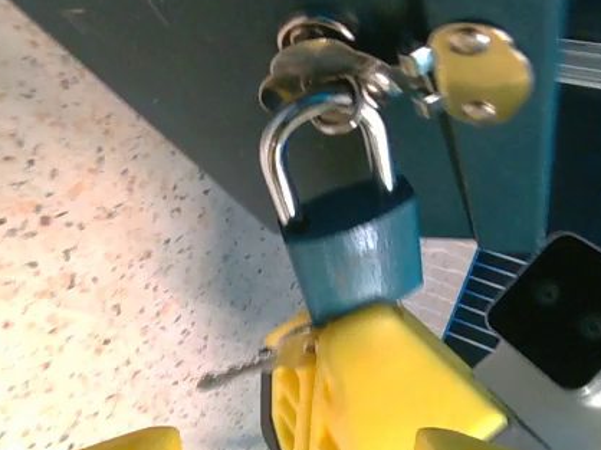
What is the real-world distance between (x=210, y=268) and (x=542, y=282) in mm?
115

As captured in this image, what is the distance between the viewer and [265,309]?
251mm

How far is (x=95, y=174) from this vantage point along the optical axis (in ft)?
0.491

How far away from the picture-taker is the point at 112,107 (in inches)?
5.84

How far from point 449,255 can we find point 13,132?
45.2 cm

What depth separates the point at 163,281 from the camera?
0.611 ft

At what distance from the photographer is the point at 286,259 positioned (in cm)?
25.5

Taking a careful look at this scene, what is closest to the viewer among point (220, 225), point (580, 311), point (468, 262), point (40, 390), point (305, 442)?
point (305, 442)

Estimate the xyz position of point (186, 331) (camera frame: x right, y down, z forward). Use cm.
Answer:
(-4.3, 4.0, 20.5)

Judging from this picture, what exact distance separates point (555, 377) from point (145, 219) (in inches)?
5.31

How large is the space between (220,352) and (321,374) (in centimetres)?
12.7

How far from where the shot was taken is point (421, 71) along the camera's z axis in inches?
3.07

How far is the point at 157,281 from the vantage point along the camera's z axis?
18.3 centimetres

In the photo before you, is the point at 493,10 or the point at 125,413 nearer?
the point at 493,10

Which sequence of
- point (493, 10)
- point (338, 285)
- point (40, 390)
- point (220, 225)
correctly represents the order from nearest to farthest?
point (493, 10) → point (338, 285) → point (40, 390) → point (220, 225)

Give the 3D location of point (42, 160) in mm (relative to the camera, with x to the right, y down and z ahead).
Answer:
(-63, -16, 135)

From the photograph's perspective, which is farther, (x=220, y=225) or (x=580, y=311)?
(x=220, y=225)

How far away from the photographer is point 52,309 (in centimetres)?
14.9

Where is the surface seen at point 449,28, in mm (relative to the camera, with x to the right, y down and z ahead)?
(19, -25, 73)

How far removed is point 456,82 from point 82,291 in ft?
0.396

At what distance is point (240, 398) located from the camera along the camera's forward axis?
0.847ft

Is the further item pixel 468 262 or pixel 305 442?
pixel 468 262
